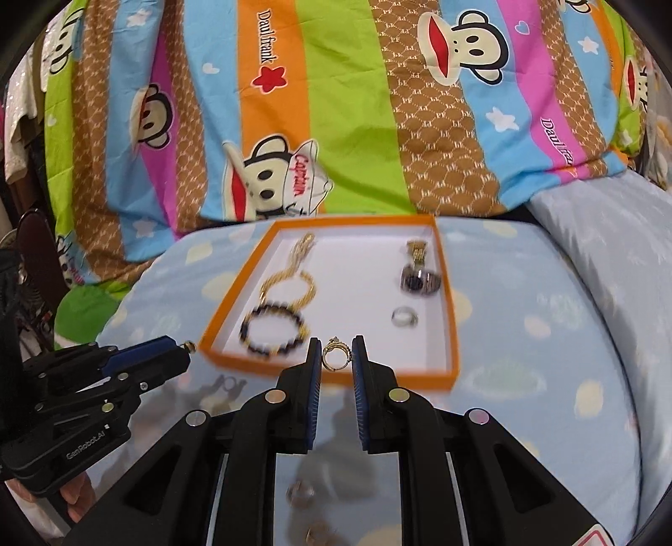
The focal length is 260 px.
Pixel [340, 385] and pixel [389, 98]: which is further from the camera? pixel [389, 98]
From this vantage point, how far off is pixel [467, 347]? 0.192 m
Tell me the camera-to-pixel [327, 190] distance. 0.431 m
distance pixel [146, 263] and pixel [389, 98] 0.641 m
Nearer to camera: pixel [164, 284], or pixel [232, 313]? pixel [232, 313]
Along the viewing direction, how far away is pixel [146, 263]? 0.515 m
